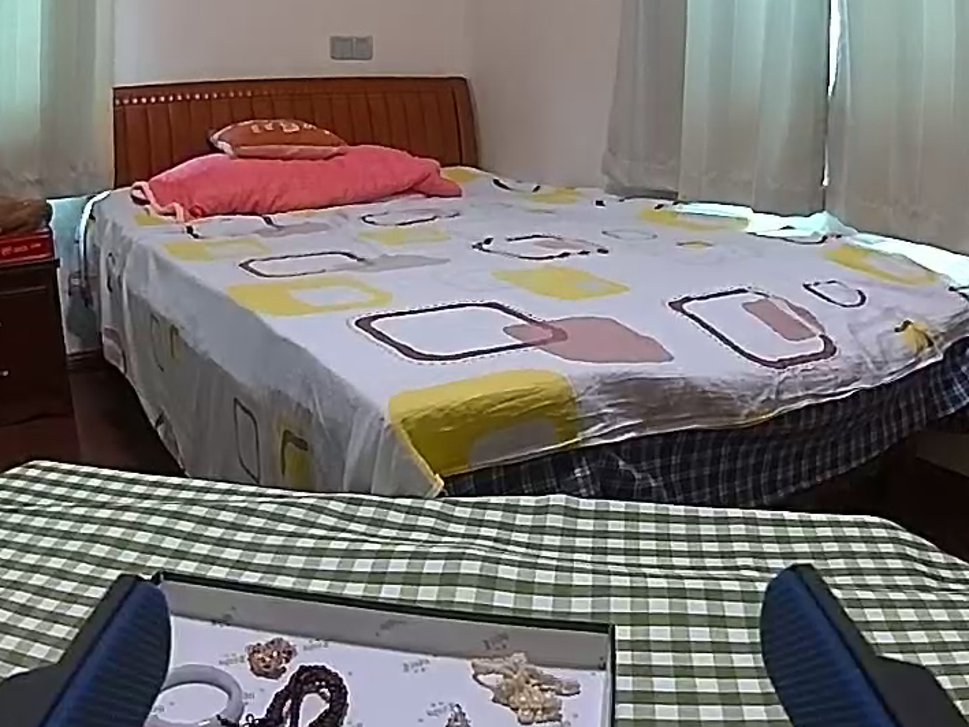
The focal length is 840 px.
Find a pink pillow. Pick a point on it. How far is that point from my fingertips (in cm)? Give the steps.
Where the fingertips would meet: pixel (467, 594), depth ≈ 12.9 cm
Pink pillow: pixel (202, 186), depth ≈ 228.3 cm
Forward = object depth − fingertip depth = 228.3 − 12.9 = 215.4 cm
Right of the fingertips ≈ -73.6 cm
Down from the fingertips ≈ -54.2 cm
Total distance = √(forward² + right² + down²) = √(215.4² + (-73.6)² + (-54.2)²) = 234.0 cm
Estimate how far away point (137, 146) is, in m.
2.515
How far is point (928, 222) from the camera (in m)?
1.594
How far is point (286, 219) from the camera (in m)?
2.147
